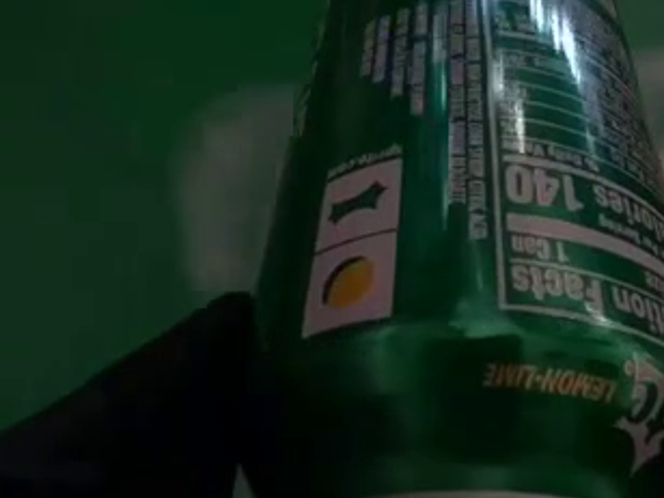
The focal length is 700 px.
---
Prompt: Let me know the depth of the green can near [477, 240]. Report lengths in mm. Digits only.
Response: 80

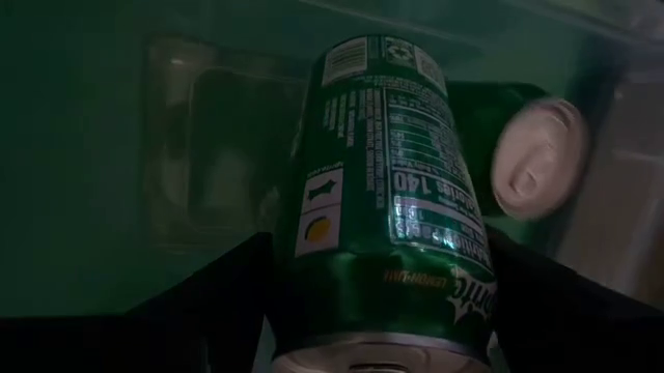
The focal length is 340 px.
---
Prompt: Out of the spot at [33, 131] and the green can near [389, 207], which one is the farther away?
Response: spot at [33, 131]

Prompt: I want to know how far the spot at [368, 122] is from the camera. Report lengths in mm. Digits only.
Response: 98

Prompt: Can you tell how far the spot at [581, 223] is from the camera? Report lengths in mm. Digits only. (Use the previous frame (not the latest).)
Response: 82

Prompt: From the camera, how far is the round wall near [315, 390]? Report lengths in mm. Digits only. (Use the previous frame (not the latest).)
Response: 79

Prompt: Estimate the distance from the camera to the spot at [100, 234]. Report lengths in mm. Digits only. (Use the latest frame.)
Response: 219

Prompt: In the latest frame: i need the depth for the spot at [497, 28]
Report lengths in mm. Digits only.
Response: 266

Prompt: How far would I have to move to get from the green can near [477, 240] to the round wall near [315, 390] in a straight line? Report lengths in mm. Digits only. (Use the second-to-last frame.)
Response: 25

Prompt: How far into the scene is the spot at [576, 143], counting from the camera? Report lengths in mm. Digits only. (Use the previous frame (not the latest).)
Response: 89

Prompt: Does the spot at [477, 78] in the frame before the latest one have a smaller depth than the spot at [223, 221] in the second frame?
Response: yes

